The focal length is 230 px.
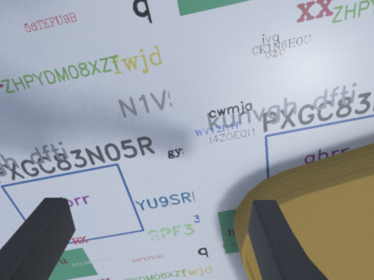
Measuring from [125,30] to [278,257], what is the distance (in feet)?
0.371

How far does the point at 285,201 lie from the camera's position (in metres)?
0.131

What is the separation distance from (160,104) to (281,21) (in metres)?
0.074

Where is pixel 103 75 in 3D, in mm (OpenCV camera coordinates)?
(-43, -34, 121)

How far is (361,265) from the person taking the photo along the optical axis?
0.625ft

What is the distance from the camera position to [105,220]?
16.5 cm

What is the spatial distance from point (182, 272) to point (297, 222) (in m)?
0.100

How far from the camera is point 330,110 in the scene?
0.438ft

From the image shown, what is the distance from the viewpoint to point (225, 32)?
114mm

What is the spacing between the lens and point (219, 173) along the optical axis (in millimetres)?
150

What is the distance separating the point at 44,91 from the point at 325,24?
148 millimetres

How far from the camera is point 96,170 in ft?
0.482

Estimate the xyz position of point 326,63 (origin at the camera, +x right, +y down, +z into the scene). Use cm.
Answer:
(7.3, -4.0, 12.2)

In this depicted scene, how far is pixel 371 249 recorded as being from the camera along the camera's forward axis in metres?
0.182

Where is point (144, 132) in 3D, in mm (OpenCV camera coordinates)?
(-25, -4, 136)

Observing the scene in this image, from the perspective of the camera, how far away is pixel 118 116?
0.131m
